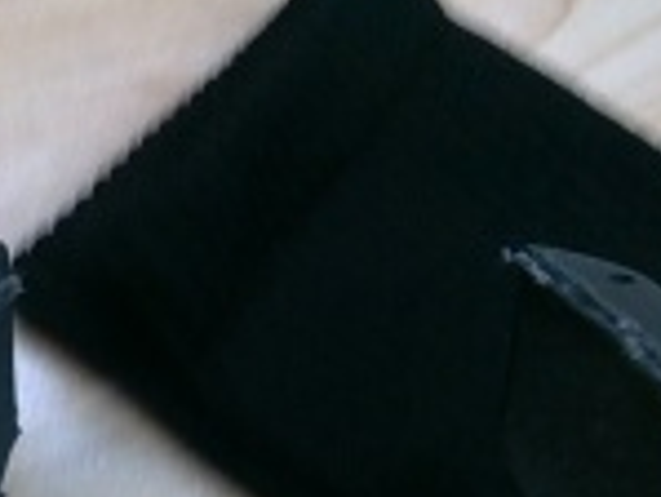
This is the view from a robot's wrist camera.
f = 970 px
the surface at <330, 175> z-depth: 5 inches
closest between the surface at <343, 339> and the surface at <658, 179>: the surface at <343, 339>
the surface at <108, 410> depth from viewpoint: 5 inches
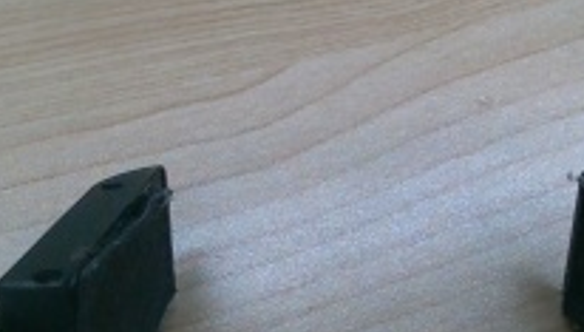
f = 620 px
the surface at <66, 89> z-depth: 5 inches
the surface at <551, 114> depth from viewpoint: 5 inches
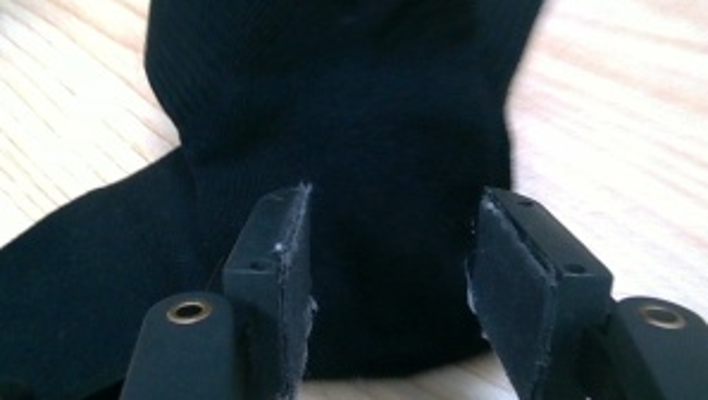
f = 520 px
the surface at <573, 84> z-depth: 7 inches
the surface at <34, 101> depth from viewpoint: 7 inches
